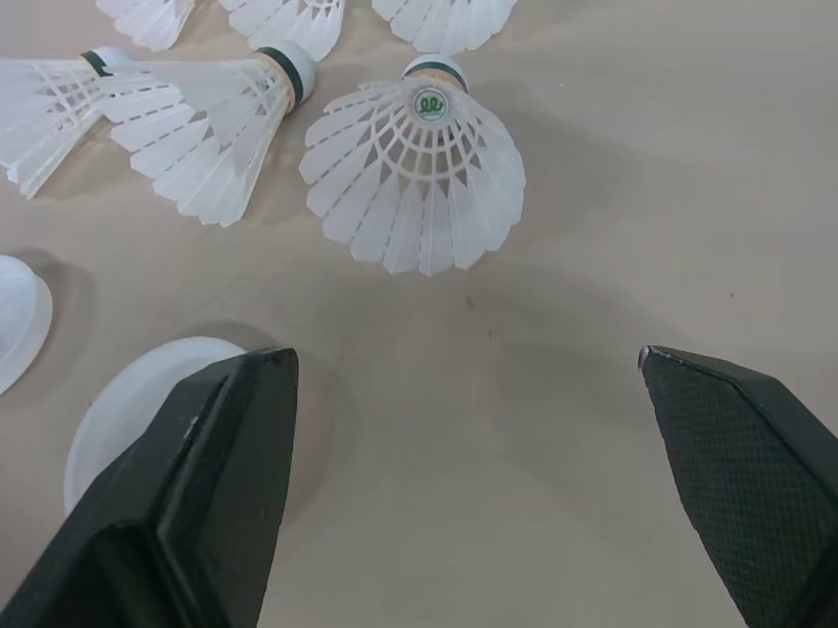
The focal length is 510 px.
1. Suppose the white lid seen at (128, 402) slid a tiny bit right within the picture. Would its on-screen distance from the shuttlecock seen at (414, 170) grow?
no
2. Suppose a gust pushed the white lid seen at (128, 402) leftward in the camera's view. Would that bring it nearer to the shuttlecock seen at (414, 170) side to side?
no
